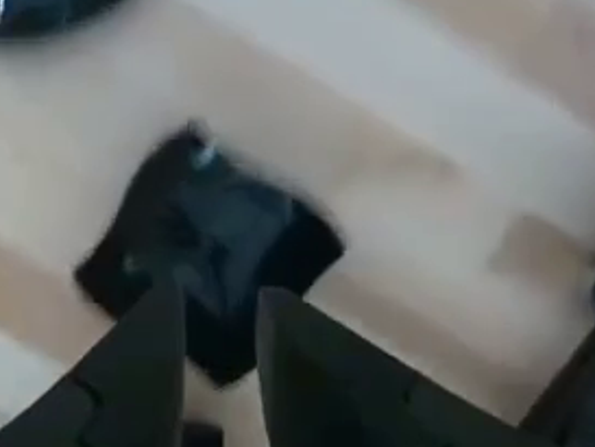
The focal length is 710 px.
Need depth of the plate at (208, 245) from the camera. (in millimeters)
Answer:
It's roughly 302 mm from the lens.
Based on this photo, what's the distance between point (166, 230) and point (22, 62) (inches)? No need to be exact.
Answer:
Straight line: 4 in.
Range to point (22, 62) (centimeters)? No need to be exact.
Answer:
Estimated at 30 cm.
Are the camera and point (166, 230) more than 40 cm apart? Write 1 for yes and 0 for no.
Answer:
0
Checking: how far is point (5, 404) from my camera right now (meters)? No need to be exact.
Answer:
The camera is 0.33 m from point (5, 404).
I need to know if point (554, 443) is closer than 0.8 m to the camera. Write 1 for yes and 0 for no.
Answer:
1
